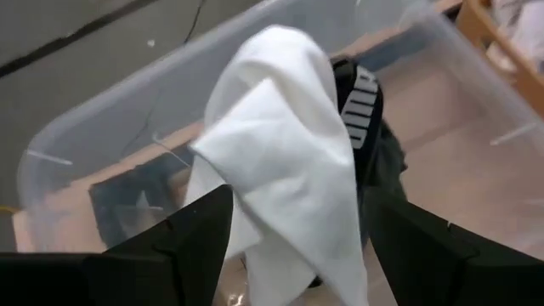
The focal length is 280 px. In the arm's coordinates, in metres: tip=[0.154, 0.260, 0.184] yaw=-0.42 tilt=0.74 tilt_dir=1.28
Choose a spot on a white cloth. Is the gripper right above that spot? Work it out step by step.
White cloth: at (273, 145)
Going straight down, the gripper lands at: (300, 210)
Error right in the picture ~ -0.011 m
Error up in the picture ~ 0.026 m
Picture right, in the arm's axes = (cos(yaw), sin(yaw)) = (cos(-0.42), sin(-0.42)) = (0.913, -0.408)
Picture up, in the arm's axes = (-sin(yaw), cos(yaw)) = (0.408, 0.913)
Move = error right * picture right + error up * picture up = -0.011 * (0.913, -0.408) + 0.026 * (0.408, 0.913) = (0.001, 0.028) m
Target = tip + move = (0.154, 0.260) + (0.001, 0.028) = (0.155, 0.288) m
Length of the move = sqrt(0.001**2 + 0.028**2) = 0.028 m
Lined up (within 0.02 m)? 0.028 >= 0.02, so no
